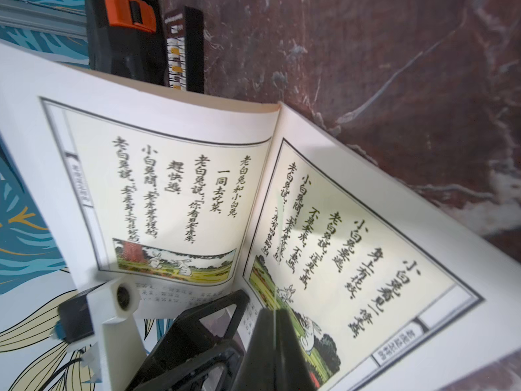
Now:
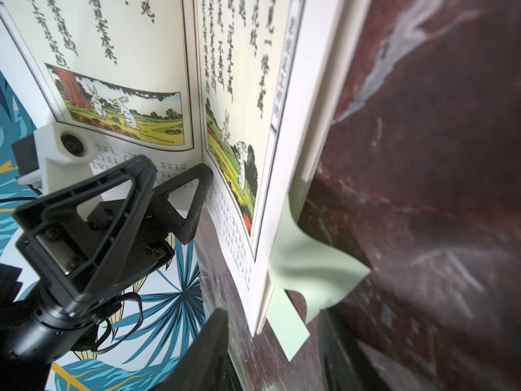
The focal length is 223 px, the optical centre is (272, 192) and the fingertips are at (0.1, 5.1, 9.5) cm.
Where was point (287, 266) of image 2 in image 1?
out of view
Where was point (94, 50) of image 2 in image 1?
[175, 236]
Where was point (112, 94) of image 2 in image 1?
[176, 258]
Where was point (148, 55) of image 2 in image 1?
[222, 236]
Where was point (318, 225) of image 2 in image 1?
out of view
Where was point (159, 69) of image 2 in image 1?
[226, 241]
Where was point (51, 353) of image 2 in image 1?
out of view
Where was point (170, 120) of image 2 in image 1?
[223, 267]
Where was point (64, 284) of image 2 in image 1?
out of view
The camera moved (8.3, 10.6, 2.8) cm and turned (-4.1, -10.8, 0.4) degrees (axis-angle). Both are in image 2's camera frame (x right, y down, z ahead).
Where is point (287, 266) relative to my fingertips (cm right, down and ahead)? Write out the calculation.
Match in image 1: out of view, so can't triangulate
Depth ≈ 11.3 cm
Right of the camera ≈ 0.8 cm
Down from the camera ≈ 3.5 cm
Offset = (right, down, depth) - fingertips = (0.8, 3.5, 11.3) - (0.1, 5.1, 9.5) = (0.7, -1.6, 1.8) cm
Would the fingertips close on that exact spot? no
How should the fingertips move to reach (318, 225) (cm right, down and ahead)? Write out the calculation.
Match in image 1: out of view, so can't triangulate
Depth ≈ 8.9 cm
Right of the camera = (x - centre x) · depth / focal length = (318 - 272) · 8.9 / 223 = 1.8 cm
Down from the camera = (y - centre y) · depth / focal length = (225 - 192) · 8.9 / 223 = 1.3 cm
Offset = (right, down, depth) - fingertips = (1.8, 1.3, 8.9) - (0.1, 5.1, 9.5) = (1.7, -3.8, -0.6) cm
Would the fingertips close on that exact spot? no
